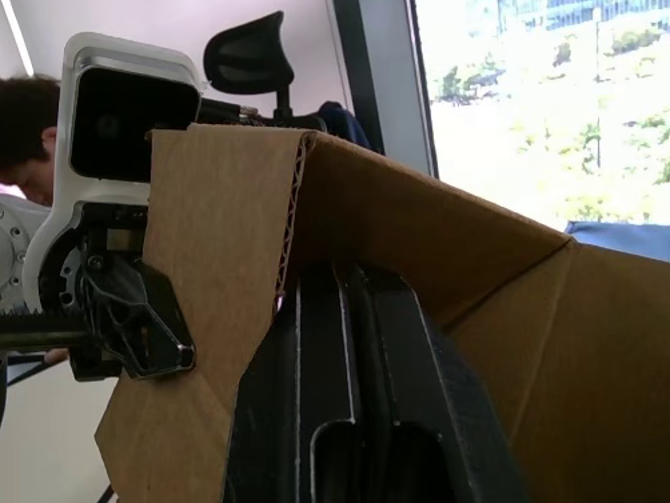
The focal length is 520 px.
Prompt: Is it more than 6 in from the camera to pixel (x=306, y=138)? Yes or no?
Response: no

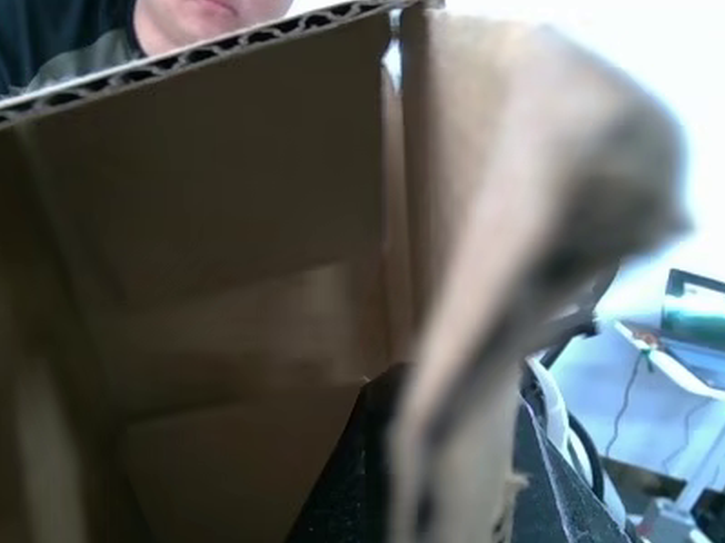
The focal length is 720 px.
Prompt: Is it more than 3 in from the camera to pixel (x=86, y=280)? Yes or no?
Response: yes

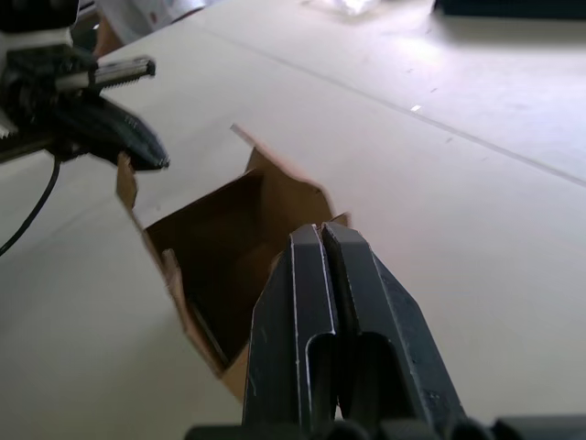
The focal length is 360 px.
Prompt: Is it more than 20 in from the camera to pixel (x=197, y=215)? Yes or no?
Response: no

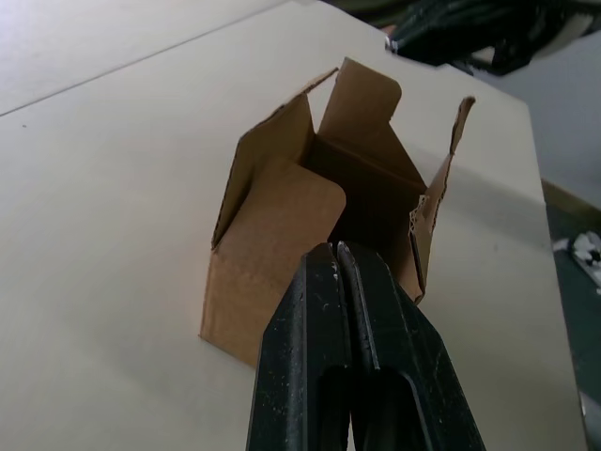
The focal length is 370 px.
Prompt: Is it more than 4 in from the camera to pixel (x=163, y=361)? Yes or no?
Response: yes

